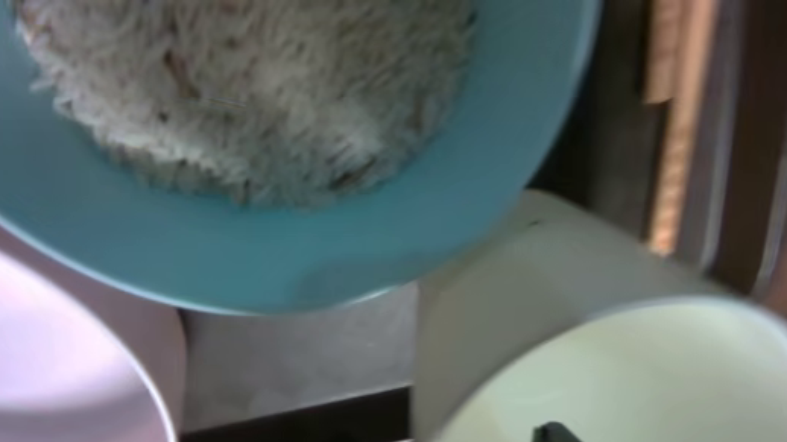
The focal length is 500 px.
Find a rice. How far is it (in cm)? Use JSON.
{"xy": [269, 101], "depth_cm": 11.4}
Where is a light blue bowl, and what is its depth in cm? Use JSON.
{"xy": [205, 255], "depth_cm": 11.0}
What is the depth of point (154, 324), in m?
0.125
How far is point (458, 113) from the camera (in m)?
0.123
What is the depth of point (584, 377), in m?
0.141
